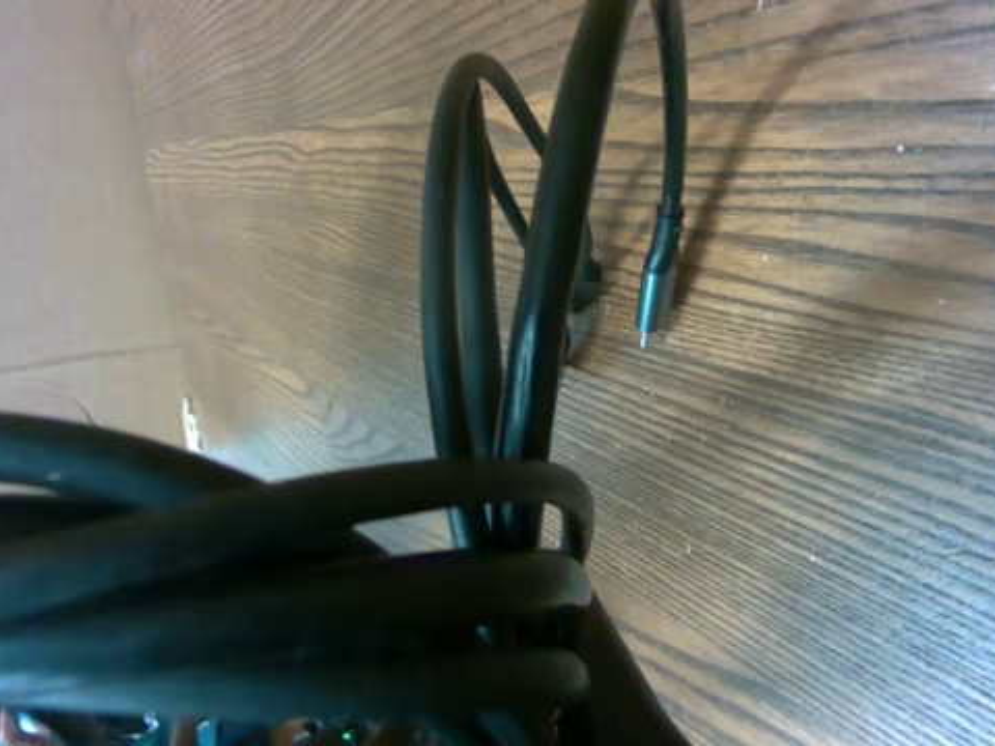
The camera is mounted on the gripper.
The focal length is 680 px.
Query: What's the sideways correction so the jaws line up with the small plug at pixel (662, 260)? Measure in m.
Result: 0.029 meters to the right
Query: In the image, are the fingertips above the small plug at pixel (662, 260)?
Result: no
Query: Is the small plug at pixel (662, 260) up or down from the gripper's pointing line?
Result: up
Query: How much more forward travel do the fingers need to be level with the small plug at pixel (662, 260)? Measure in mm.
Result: 105 millimeters
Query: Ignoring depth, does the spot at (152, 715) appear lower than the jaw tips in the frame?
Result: yes
